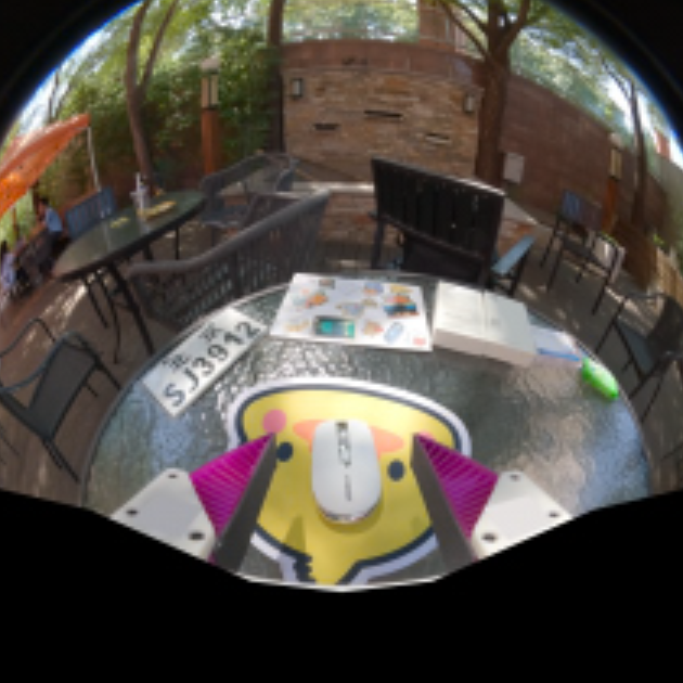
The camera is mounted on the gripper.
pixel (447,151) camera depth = 297 centimeters
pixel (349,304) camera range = 42 centimeters
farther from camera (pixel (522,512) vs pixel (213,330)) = pixel (213,330)
